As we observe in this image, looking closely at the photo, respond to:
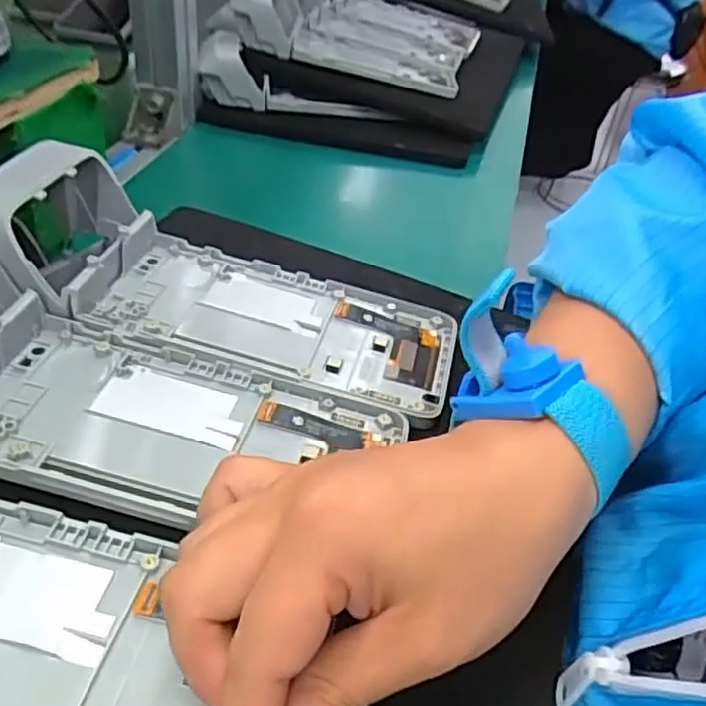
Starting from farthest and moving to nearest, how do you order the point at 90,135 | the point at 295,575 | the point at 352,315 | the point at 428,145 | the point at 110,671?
the point at 428,145 > the point at 90,135 > the point at 352,315 > the point at 110,671 > the point at 295,575

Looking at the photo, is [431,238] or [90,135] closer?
[90,135]

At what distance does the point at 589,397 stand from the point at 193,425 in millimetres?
147

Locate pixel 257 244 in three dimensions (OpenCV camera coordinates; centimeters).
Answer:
(-5.5, -6.2, 41.1)

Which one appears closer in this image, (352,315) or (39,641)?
(39,641)

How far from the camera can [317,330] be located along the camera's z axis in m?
0.332

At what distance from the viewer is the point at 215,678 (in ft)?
0.551

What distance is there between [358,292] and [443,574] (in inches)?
8.45

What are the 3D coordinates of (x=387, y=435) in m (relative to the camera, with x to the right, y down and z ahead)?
(0.014, 0.034, 0.284)

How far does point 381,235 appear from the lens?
699 millimetres

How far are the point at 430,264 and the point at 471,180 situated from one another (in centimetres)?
10.2

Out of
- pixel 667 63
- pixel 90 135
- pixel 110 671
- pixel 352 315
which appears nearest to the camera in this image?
pixel 110 671

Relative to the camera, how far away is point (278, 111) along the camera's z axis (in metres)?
0.688

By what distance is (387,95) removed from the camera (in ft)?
2.298

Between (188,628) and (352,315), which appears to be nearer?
(188,628)

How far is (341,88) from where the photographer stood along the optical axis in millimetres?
702

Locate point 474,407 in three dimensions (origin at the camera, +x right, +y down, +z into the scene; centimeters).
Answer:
(3.6, 1.6, 20.6)

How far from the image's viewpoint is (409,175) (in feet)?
2.117

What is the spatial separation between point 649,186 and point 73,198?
269mm

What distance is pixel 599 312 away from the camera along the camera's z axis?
22.7 cm

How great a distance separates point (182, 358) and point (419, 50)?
2.096 ft

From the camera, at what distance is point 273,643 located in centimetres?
15.5

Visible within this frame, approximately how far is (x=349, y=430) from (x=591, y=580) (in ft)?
0.353
